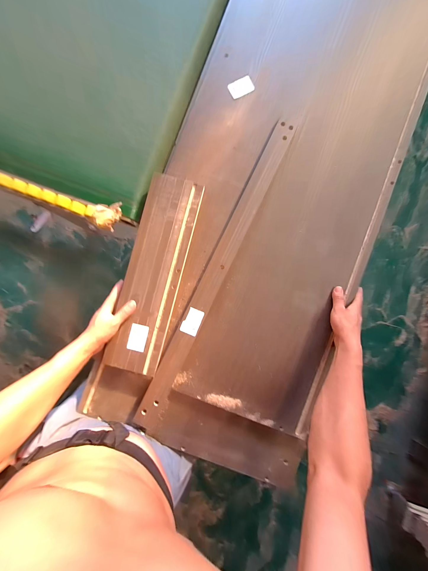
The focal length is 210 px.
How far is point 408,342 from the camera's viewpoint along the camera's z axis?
1.391 m

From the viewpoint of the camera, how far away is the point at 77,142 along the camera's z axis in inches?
23.85

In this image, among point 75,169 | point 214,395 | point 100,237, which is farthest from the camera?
point 100,237

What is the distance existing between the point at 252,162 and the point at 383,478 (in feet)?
7.014

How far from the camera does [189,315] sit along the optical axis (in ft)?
1.649

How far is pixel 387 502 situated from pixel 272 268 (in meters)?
2.041

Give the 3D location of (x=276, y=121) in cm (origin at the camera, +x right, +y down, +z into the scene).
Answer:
(15.7, -41.2, 52.3)

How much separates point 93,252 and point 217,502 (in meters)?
1.848

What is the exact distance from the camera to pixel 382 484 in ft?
4.605

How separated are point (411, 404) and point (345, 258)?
5.078 ft

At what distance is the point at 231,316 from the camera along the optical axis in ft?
1.713

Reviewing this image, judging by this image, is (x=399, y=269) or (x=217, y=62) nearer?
(x=217, y=62)

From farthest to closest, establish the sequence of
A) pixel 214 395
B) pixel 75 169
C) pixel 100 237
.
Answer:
pixel 100 237, pixel 75 169, pixel 214 395

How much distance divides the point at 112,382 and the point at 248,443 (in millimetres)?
388

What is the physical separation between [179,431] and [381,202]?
782 mm

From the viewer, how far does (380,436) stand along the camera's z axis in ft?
4.696

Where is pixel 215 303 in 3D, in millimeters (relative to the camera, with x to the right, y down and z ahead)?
(3, 45, 515)

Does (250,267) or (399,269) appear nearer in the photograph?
(250,267)

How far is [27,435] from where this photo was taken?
0.358m

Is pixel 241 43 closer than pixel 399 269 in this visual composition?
Yes

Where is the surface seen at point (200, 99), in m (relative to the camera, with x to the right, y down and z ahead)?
(-0.034, -0.485, 0.541)

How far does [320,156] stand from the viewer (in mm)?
539

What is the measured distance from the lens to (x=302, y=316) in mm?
530
